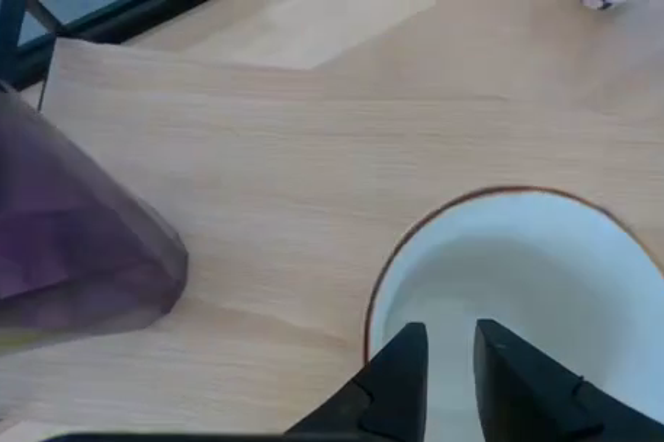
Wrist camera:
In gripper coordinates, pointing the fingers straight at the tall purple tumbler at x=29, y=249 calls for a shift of 9.9 cm left and 2.1 cm up.
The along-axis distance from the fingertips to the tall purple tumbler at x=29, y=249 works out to 1.0 cm.
